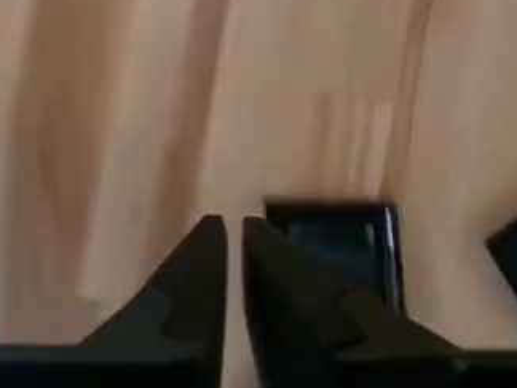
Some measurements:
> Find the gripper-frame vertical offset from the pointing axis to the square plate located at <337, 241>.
6.1 cm down
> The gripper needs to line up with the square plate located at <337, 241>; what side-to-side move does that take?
5.4 cm right
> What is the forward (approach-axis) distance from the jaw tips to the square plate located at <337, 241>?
10.8 cm
